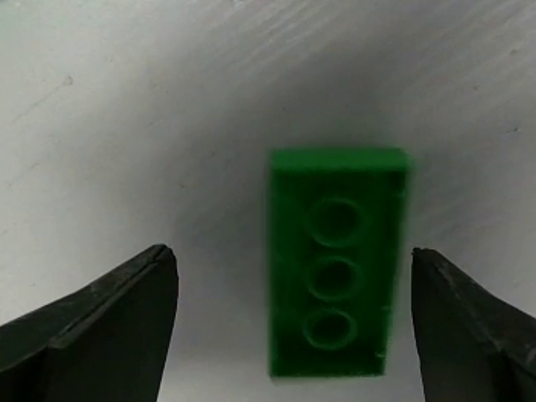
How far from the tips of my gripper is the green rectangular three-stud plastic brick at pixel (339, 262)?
About 0.6in.

